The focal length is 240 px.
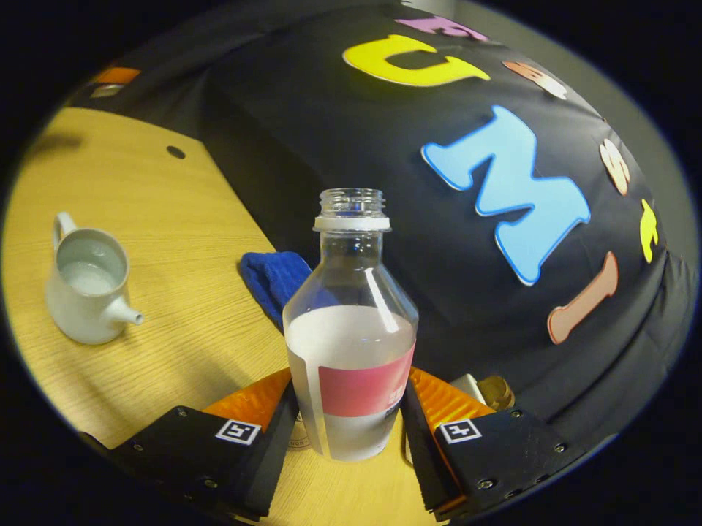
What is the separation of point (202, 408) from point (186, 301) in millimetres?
132

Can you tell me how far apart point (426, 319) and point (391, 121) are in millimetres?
439

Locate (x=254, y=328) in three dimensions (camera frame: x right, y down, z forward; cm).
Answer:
(-12.1, 9.3, 26.6)

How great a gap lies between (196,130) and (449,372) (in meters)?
0.99

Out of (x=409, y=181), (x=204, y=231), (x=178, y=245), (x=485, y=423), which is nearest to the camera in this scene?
(x=485, y=423)

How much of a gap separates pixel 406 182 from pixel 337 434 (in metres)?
0.41

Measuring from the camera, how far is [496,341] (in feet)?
1.31

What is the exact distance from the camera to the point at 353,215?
8.5 cm

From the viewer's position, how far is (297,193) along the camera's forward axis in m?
0.43

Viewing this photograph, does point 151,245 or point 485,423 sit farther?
point 151,245

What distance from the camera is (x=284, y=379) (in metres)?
0.11

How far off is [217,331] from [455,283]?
38.6 cm

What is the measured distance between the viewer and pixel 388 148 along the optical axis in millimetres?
378

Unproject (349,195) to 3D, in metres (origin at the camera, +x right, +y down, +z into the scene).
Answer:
(-0.001, -0.029, 0.085)

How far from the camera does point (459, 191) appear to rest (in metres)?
0.37

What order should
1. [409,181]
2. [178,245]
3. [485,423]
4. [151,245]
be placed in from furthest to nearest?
[409,181] > [178,245] > [151,245] > [485,423]

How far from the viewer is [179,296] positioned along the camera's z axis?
0.20m

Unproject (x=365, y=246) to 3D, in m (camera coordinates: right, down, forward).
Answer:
(0.005, -0.007, 0.087)

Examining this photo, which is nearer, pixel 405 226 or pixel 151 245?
pixel 151 245

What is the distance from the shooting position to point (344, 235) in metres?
0.09

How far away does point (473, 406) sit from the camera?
74 millimetres

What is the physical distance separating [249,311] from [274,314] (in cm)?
3.7

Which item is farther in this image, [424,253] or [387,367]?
[424,253]
